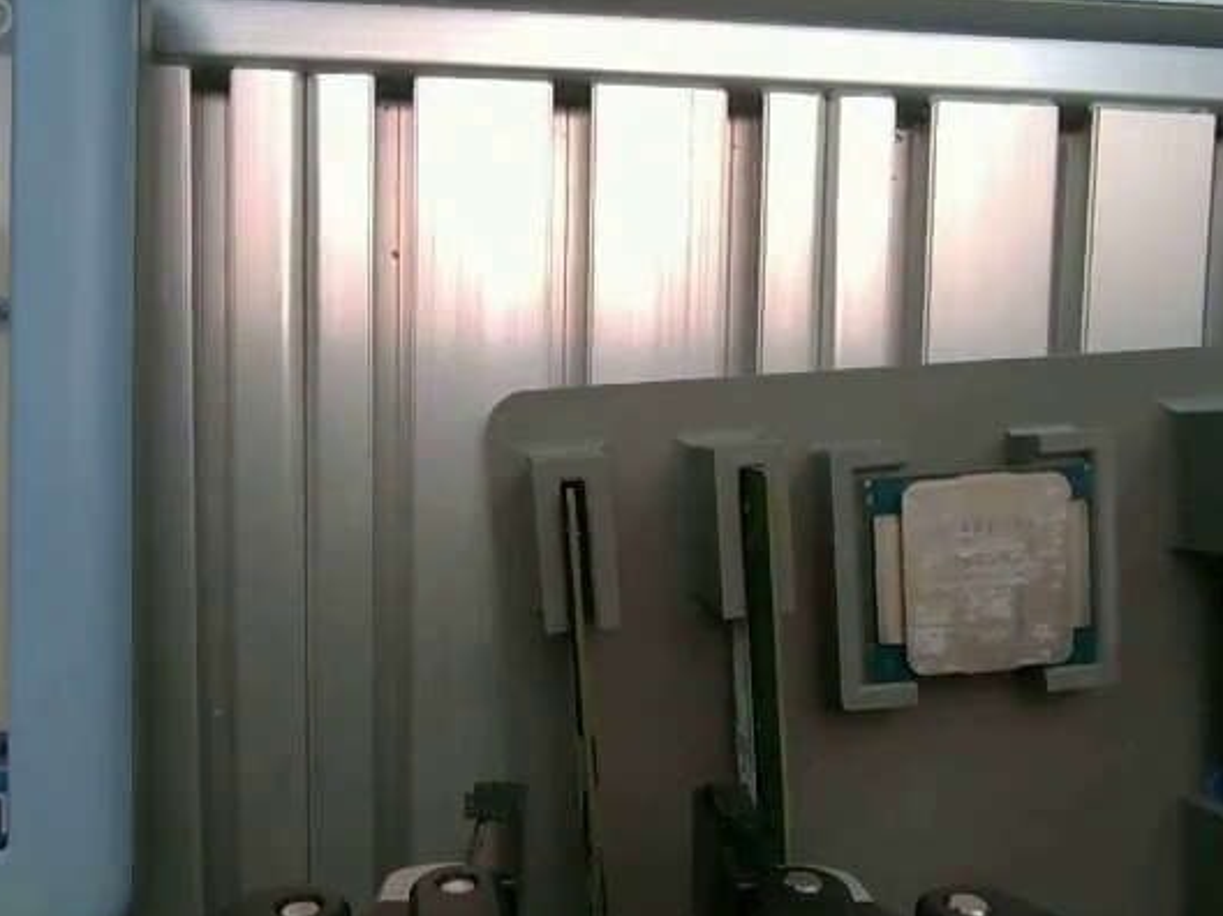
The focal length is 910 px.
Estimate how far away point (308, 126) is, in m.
0.202
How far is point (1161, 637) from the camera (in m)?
0.215
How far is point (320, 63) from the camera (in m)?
0.201
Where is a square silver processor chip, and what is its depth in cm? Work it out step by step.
Pixel: (990, 570)
Endpoints: (984, 474), (995, 670)
Size in pixels = √((995 - 984)² + (670 - 474)²) = 196 px
True size ≈ 4.3 cm
Distance from the camera = focal length · true size / size in pixels = 910 · 4.3 / 196 = 20.0 cm
